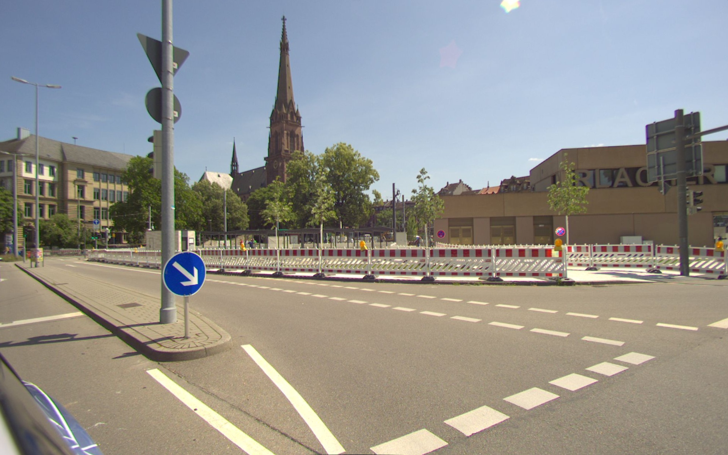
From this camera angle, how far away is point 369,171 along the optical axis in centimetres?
7377

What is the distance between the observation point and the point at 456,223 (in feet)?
94.1

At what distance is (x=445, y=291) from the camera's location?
34.6 ft

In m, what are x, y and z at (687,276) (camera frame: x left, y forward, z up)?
(-12.13, 13.95, -1.80)

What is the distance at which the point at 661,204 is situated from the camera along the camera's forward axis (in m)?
25.9

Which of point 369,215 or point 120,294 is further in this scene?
point 369,215

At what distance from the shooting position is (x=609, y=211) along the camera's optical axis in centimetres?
2640

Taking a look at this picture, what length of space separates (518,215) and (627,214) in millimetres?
7127

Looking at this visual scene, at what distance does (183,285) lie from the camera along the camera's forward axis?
12.7 meters

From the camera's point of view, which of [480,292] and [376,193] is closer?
[480,292]

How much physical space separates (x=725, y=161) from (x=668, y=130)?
52.3ft

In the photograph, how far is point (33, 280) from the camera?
16.4 m

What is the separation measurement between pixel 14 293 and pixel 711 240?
121 ft

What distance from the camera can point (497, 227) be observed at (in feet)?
92.2

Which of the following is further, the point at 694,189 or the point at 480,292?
the point at 694,189

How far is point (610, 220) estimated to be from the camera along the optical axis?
26367mm

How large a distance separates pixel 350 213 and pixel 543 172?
44081 mm

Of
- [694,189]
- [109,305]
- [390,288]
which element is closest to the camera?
[109,305]

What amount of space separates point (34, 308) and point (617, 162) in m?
31.7

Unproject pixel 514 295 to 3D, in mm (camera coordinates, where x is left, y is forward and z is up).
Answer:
(-3924, 9517, -1692)

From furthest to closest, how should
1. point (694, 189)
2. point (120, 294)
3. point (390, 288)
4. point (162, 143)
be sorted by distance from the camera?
point (694, 189), point (390, 288), point (120, 294), point (162, 143)

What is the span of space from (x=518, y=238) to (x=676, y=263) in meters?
10.1

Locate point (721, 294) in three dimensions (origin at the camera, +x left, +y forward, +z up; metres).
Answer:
(-8.93, 9.30, -1.63)
